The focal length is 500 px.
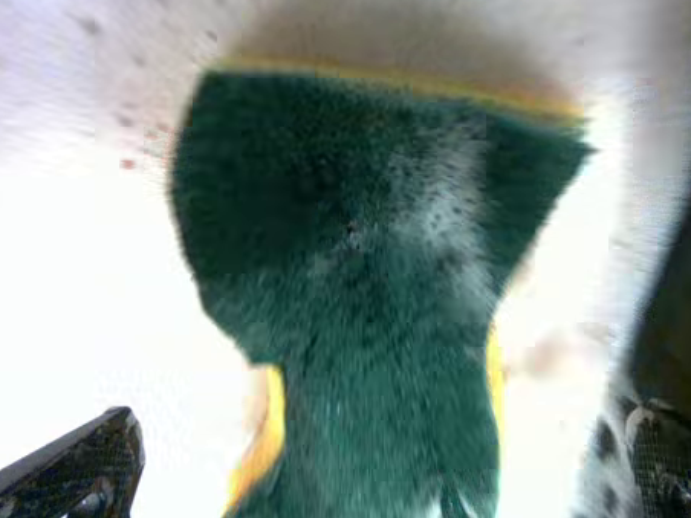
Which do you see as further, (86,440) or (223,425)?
(223,425)

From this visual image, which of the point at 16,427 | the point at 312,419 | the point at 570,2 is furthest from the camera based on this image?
the point at 16,427

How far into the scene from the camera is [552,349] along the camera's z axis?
4.48 inches

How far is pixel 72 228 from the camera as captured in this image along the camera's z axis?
106mm

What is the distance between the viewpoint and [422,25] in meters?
0.09

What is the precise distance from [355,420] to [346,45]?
7.4 centimetres

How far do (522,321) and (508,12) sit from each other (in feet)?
0.21

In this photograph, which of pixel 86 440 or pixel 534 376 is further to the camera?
pixel 534 376

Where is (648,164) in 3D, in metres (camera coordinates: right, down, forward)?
(0.061, -0.019, 0.093)

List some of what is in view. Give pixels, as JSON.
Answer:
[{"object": "green sponge", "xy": [356, 242]}]

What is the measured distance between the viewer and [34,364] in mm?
120

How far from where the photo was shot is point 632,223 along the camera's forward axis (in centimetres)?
9.9

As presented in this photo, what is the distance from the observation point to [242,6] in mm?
87

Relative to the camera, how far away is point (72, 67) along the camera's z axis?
0.305ft

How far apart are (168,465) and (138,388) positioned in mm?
25

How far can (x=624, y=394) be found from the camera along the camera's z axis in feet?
0.39

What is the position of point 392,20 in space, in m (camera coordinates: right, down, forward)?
(0.008, -0.042, 0.087)

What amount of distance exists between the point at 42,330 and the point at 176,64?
68 millimetres
